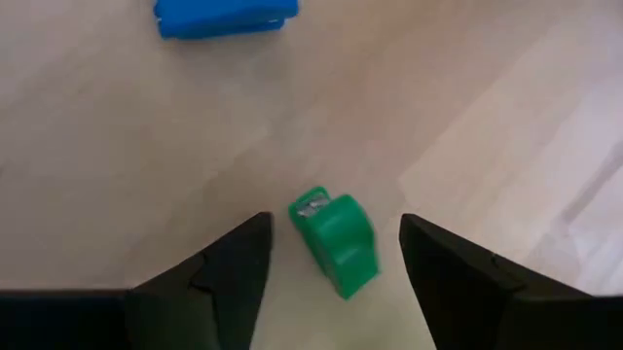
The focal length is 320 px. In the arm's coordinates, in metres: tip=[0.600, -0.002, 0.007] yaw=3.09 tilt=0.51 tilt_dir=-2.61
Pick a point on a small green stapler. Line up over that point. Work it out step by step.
Small green stapler: at (334, 242)
Where the gripper would land: (341, 229)
Error right in the picture ≈ -0.008 m
Error up in the picture ≈ 0.000 m
Picture right, in the arm's axes = (cos(yaw), sin(yaw)) = (cos(3.09), sin(3.09)) = (-0.999, 0.052)
Picture up, in the arm's axes = (-sin(yaw), cos(yaw)) = (-0.052, -0.999)
Move = error right × picture right + error up × picture up = -0.008 × (-0.999, 0.052) + 0.000 × (-0.052, -0.999) = (0.008, 0.000) m
Target = tip + move = (0.600, -0.002) + (0.008, 0.000) = (0.608, -0.002) m
Length of the move = √(0.008² + 0.000²) = 0.008 m
Lined up before the move (within 0.02 m)? 0.008 < 0.02, so yes
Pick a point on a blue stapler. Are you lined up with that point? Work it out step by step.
Blue stapler: at (226, 16)
Where the gripper would land: (341, 229)
Error right in the picture ≈ -0.039 m
Error up in the picture ≈ 0.062 m
Picture right, in the arm's axes = (cos(yaw), sin(yaw)) = (cos(3.09), sin(3.09)) = (-0.999, 0.052)
Picture up, in the arm's axes = (-sin(yaw), cos(yaw)) = (-0.052, -0.999)
Move = error right × picture right + error up × picture up = -0.039 × (-0.999, 0.052) + 0.062 × (-0.052, -0.999) = (0.036, -0.064) m
Target = tip + move = (0.600, -0.002) + (0.036, -0.064) = (0.636, -0.066) m
Length of the move = √(0.036² + (-0.064)²) = 0.073 m
Lined up (within 0.02 m)? 0.073 ≥ 0.02, so no
